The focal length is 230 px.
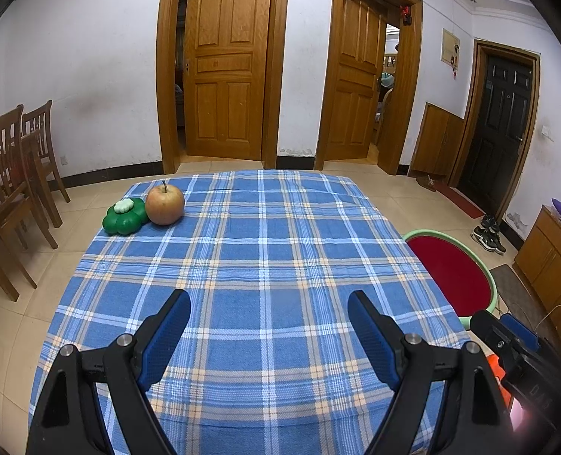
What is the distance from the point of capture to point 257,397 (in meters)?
0.163

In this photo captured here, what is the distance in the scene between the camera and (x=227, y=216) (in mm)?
385

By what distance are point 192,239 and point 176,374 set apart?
206 mm

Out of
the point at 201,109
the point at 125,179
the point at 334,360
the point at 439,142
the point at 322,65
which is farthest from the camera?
the point at 439,142

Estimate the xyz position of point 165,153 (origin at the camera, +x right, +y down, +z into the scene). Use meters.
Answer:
(-0.967, -0.628, 1.695)

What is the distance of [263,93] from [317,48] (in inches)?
24.11

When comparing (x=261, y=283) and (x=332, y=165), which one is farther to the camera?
(x=332, y=165)

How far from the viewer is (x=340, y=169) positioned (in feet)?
7.044

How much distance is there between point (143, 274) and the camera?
26.1 centimetres

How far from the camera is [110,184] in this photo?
1.632 metres

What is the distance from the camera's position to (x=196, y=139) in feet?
6.721

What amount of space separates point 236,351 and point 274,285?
0.321 ft

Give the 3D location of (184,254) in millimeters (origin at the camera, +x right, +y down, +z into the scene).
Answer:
(-134, 38, 301)

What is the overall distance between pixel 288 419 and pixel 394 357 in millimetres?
150

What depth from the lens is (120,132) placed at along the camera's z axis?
1458 mm

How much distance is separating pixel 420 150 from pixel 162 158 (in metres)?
2.593

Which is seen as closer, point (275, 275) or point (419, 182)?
point (275, 275)

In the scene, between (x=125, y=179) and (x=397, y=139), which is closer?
(x=125, y=179)

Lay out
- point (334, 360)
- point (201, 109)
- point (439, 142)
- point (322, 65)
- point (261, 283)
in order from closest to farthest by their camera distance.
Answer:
point (334, 360) < point (261, 283) < point (322, 65) < point (201, 109) < point (439, 142)

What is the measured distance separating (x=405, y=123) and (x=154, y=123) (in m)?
2.317

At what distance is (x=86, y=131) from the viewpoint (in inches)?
52.40

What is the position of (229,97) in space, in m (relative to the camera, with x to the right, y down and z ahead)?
(-0.448, -1.169, 1.786)

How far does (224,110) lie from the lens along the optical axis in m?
1.865
